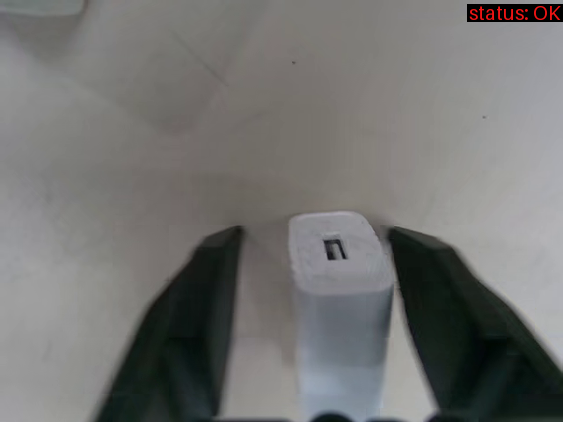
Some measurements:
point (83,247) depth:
4.2 in
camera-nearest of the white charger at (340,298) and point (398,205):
The white charger at (340,298)
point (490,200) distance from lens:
4.0 in
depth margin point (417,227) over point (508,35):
0.9 in
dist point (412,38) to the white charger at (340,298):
2.5 in
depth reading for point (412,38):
3.2 in
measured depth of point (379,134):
3.6 in
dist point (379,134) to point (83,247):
3.7 in
